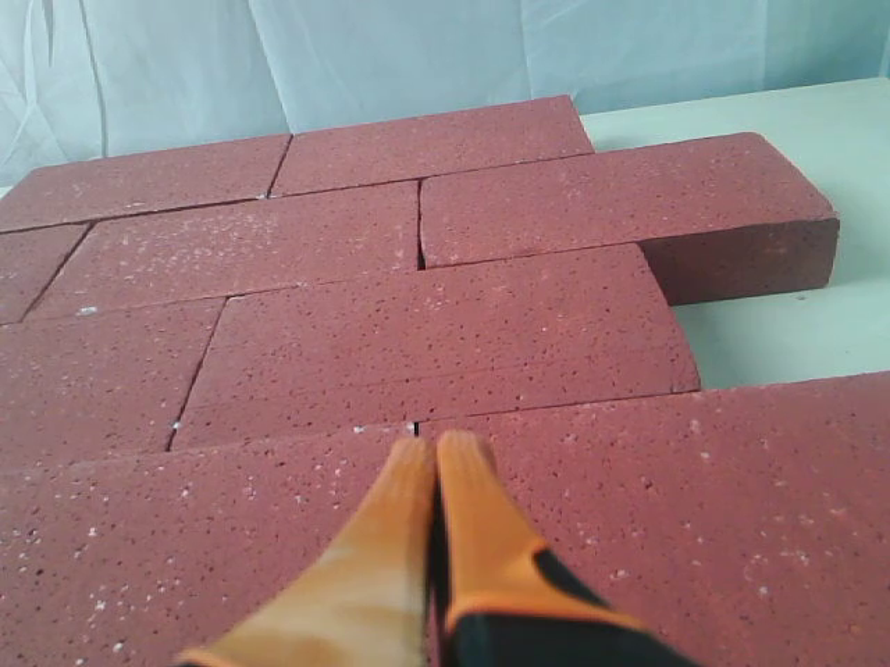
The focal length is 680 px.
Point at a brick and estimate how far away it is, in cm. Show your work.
Pixel: (533, 131)
Endpoints: (283, 166), (580, 123)
Apparent size = sqrt((580 - 283)^2 + (166 - 123)^2) = 300 px
Actual size: about 23.3 cm
Depth = focal length * actual size / apparent size = 680 * 23.3 / 300 = 52.8 cm
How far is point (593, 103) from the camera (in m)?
0.672
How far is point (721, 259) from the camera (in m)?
0.396
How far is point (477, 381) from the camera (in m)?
0.316
